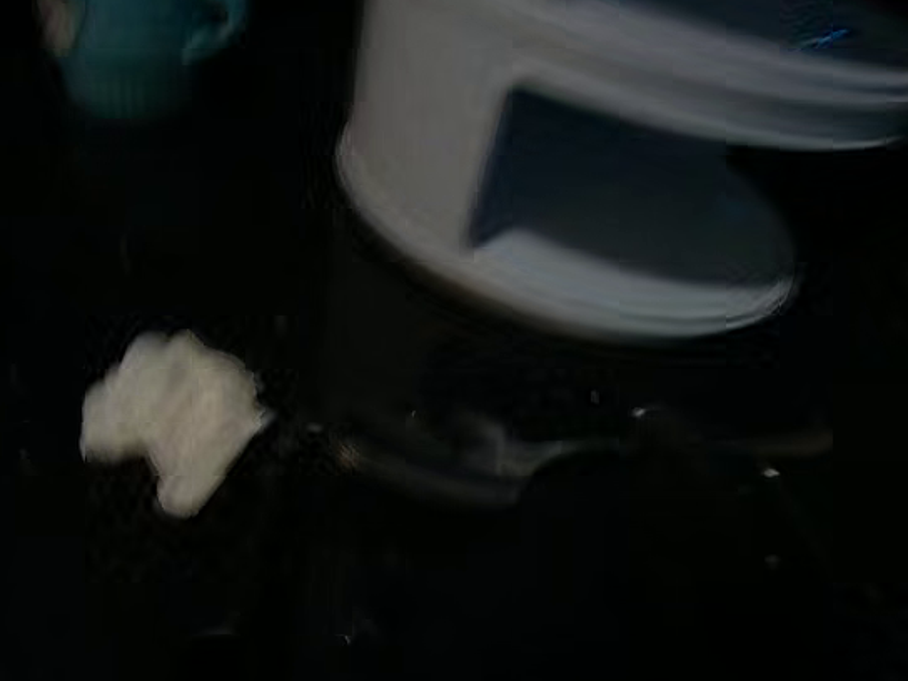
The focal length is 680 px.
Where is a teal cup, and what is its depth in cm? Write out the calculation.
Pixel: (132, 25)
Edge pixels: (42, 30), (241, 30)
Size in pixels = 241 - 42 = 199 px
Real size ~ 9.1 cm
Distance from the camera = focal length * real size / size in pixels = 680 * 9.1 / 199 = 31.1 cm
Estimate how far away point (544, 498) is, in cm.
21.6
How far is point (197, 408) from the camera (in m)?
0.206
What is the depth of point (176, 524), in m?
0.188
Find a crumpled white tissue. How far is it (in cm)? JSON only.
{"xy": [174, 416], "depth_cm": 20.4}
